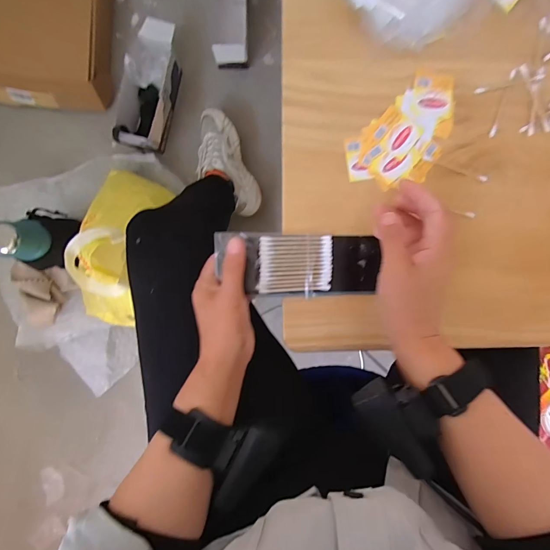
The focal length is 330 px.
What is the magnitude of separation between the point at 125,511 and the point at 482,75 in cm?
50.9

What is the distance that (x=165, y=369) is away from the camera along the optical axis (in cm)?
41.2

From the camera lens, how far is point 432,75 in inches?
13.10

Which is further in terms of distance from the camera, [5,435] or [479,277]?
[5,435]

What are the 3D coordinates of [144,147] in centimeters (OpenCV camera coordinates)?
(-30.0, -29.5, 76.3)

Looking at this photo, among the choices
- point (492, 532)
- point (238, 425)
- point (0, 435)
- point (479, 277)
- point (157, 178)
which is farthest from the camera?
point (0, 435)

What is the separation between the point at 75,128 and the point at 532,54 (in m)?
1.05

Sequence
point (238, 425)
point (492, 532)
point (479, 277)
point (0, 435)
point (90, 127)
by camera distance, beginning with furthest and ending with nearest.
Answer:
point (0, 435), point (90, 127), point (479, 277), point (238, 425), point (492, 532)

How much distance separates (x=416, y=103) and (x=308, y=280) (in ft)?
0.69

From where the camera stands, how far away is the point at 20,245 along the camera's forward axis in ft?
1.95

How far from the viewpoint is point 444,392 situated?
0.808ft

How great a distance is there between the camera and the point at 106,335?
84.4 centimetres

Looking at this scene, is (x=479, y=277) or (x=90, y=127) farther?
(x=90, y=127)

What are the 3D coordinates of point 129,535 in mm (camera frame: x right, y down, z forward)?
(-102, 183, 236)

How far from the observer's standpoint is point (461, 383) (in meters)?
0.25

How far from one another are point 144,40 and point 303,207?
684mm

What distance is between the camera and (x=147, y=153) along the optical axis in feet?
2.62

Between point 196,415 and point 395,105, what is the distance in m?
0.35

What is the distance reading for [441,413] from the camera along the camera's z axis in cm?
24.7

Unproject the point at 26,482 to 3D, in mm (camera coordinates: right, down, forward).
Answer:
(-813, 676, 1101)

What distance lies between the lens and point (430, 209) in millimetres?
270

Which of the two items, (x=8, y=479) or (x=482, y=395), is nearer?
(x=482, y=395)

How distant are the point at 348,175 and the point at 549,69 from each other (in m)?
0.24
